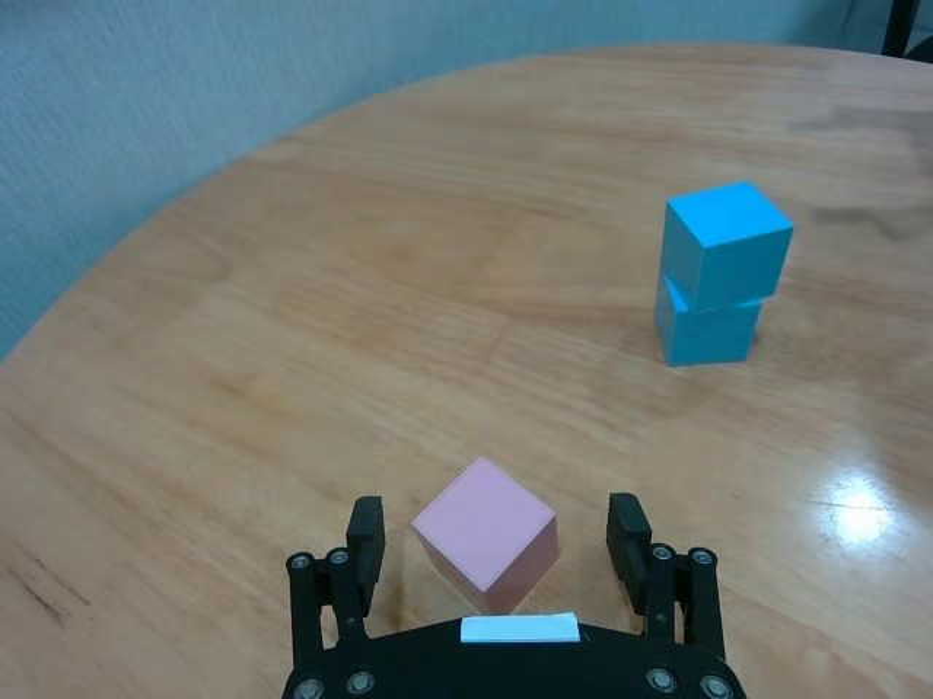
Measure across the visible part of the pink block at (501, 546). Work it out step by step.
Physical span ≈ 4.0 cm
Edge pixels: (441, 493), (538, 579)
Apparent span = √((538 − 441)² + (579 − 493)²) = 130 px
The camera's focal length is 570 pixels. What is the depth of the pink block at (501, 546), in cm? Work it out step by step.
Depth = focal length × physical span ÷ apparent span = 570 × 4.0 ÷ 130 = 17.5 cm
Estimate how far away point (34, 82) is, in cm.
32.6
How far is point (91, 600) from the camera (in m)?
0.200
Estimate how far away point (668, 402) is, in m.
0.215
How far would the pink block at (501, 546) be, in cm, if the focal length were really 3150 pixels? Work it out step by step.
Depth = focal length × physical span ÷ apparent span = 3150 × 4.0 ÷ 130 = 96.9 cm
